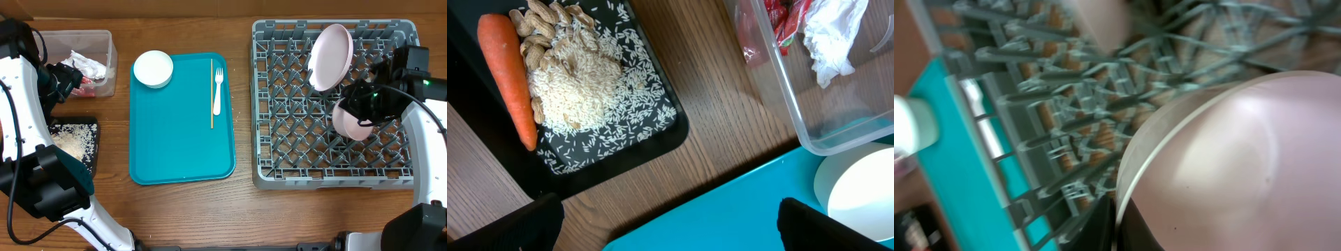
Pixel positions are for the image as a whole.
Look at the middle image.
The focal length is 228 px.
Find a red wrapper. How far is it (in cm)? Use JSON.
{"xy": [781, 20], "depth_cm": 20.7}
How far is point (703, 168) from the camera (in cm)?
28.1
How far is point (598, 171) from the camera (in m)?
0.264
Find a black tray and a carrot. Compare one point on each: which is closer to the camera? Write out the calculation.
Black tray: at (664, 132), depth ≈ 25.9 cm
Carrot: at (509, 77), depth ≈ 21.1 cm
Comparison: 21.1 < 25.9
Answer: carrot
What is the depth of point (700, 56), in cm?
23.9
